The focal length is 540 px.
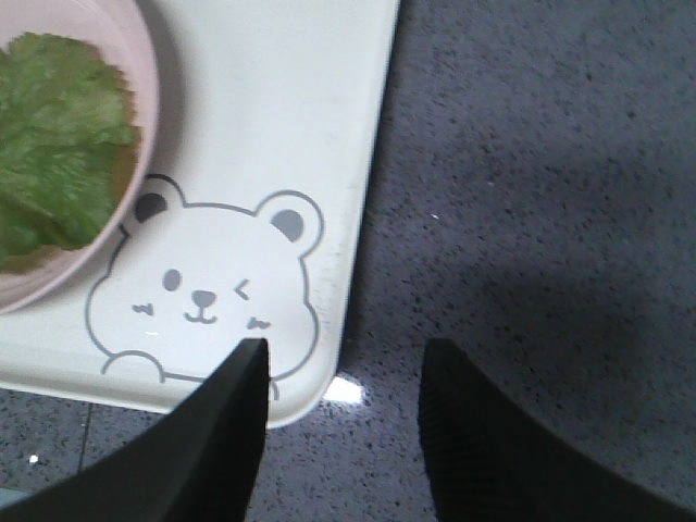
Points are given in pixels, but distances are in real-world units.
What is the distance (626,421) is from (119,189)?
0.24 meters

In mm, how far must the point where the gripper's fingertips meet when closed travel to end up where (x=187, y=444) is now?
51

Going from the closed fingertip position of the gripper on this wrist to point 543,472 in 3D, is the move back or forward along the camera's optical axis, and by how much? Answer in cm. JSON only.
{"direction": "back", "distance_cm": 5.1}

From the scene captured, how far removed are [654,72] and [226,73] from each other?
0.638 feet

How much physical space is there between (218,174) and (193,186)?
1.4 cm

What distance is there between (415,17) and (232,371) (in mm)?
207

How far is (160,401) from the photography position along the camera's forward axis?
23.7 centimetres

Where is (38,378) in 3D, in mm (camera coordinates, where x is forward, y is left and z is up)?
(248, 143, -62)

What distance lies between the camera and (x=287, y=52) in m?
0.26

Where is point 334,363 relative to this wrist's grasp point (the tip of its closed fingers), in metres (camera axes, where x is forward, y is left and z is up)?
(0.115, 0.007, -0.023)

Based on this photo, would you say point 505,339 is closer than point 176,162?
Yes

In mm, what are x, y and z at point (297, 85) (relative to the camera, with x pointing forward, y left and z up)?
(253, 25, 75)

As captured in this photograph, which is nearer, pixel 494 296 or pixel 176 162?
pixel 494 296

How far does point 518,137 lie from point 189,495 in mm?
219

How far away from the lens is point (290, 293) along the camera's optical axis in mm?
252

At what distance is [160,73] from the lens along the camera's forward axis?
0.870 feet

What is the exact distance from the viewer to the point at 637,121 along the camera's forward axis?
0.24m

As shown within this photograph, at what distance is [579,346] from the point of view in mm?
229

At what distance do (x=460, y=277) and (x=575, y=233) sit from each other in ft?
0.17

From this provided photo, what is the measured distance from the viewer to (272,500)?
23.1cm

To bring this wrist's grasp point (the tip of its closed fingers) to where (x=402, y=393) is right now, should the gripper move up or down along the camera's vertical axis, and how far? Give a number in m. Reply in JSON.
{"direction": "down", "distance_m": 0.034}

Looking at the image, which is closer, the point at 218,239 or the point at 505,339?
the point at 505,339

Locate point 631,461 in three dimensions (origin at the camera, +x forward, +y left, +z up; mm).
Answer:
(223, -116, -90)

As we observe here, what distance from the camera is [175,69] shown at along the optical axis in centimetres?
26.4

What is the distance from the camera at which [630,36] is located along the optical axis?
0.792 ft
